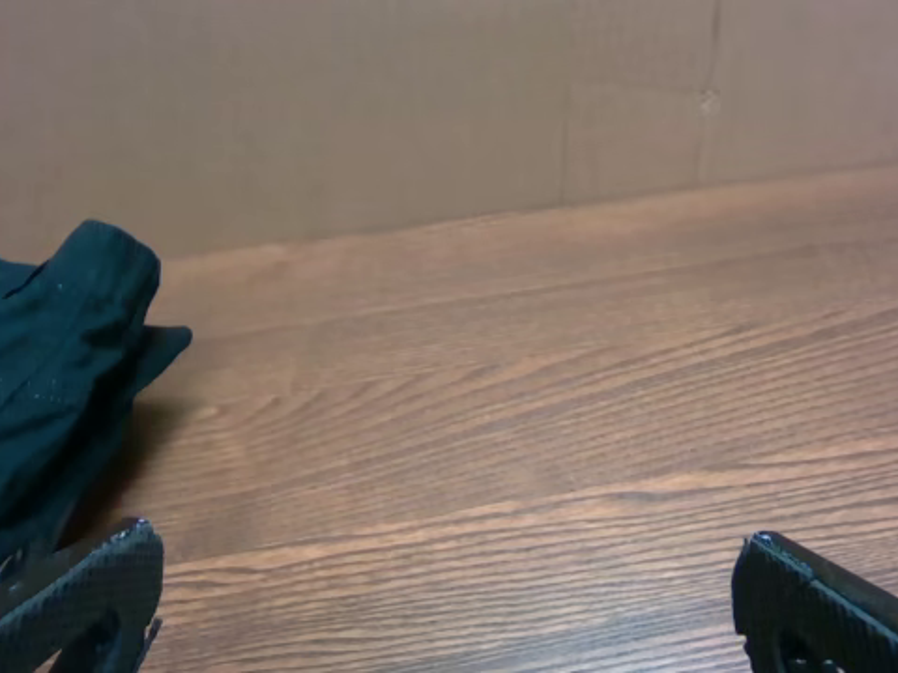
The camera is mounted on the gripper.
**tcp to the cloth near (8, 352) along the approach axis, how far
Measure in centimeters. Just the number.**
15.9

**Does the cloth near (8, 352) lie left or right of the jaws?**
left

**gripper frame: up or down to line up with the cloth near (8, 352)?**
down

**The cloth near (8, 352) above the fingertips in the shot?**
yes

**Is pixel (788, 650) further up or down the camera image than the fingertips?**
down

